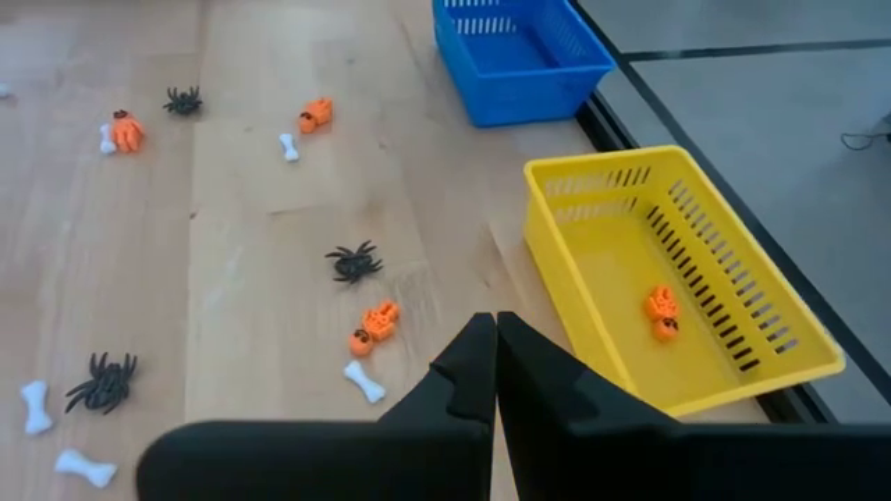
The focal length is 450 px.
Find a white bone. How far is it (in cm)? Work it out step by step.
Pixel: (73, 464)
Opposite edges: (57, 457), (112, 478)
Span in the image = √((112 − 57)² + (478 − 457)²) = 59 px
Real span ≈ 2.8 cm
Depth = focal length × real span ÷ span in the image = 450 × 2.8 ÷ 59 = 21.4 cm
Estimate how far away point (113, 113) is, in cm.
32.4
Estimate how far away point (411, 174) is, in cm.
32.9
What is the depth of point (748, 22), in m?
2.405
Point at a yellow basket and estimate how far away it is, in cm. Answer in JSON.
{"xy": [635, 228], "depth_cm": 31.7}
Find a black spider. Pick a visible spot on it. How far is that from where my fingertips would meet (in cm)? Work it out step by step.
Where the fingertips would meet: at (493, 329), depth ≈ 10.9 cm
Black spider: at (103, 391), depth ≈ 22.2 cm
Forward = object depth − fingertip depth = 22.2 − 10.9 = 11.3 cm
Right of the fingertips ≈ -18.2 cm
Down from the fingertips ≈ 5.0 cm
Distance = √(forward² + right² + down²) = √(11.3² + (-18.2)² + 5.0²) = 22.0 cm
